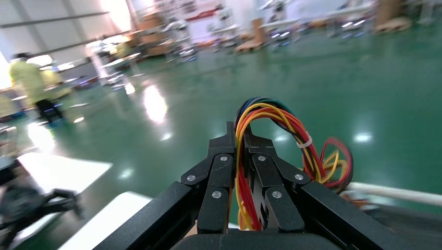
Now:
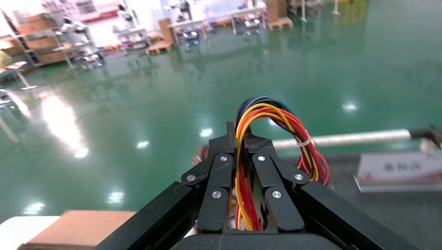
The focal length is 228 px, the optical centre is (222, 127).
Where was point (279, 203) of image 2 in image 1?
on the gripper
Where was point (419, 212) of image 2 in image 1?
out of view
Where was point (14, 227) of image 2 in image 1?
[122, 199]
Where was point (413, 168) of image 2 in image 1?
out of view
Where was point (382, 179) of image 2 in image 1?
out of view
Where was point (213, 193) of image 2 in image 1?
on the gripper
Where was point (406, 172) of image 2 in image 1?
out of view
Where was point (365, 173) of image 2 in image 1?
out of view
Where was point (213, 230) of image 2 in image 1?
on the gripper
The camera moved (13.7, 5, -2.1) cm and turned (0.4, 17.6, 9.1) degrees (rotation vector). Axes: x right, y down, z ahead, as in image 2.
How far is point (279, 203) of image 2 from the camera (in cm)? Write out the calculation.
In image 1: it moves with the camera, so can't triangulate
Depth by eye ≈ 8.5 cm
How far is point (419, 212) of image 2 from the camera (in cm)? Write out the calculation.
In image 1: out of view, so can't triangulate
Depth by eye ≈ 51.6 cm
